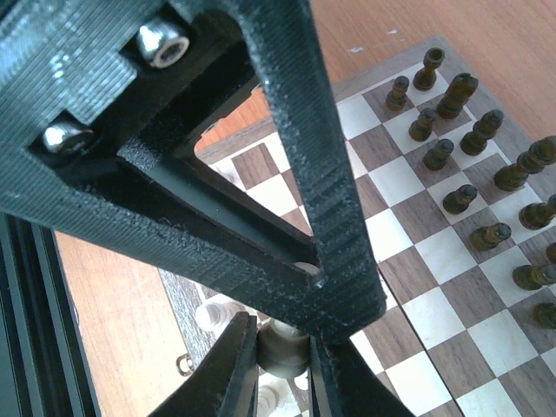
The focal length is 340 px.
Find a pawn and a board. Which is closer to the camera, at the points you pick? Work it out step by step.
Pawn: pixel (421, 128), depth: about 24.3 cm
Board: pixel (458, 347), depth: about 21.2 cm
Depths: 21.2 < 24.3
Closer: board
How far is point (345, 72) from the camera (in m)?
0.311
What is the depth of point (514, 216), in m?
0.231
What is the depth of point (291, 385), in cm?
21.9
